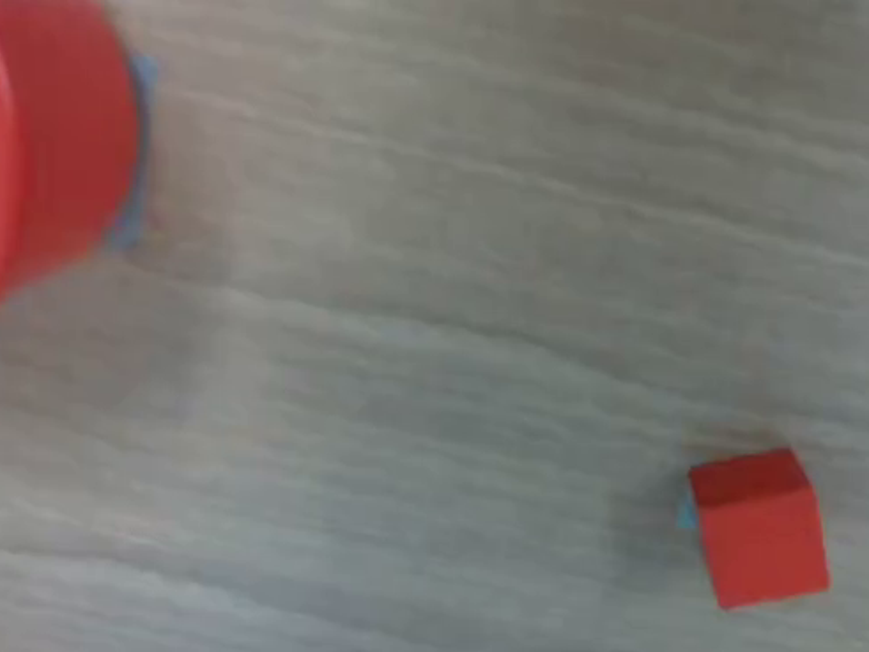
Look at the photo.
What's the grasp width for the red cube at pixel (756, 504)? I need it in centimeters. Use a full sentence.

The red cube at pixel (756, 504) measures 2.6 cm across.

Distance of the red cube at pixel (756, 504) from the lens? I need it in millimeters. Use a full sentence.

Measured from the camera, the red cube at pixel (756, 504) is 238 mm away.

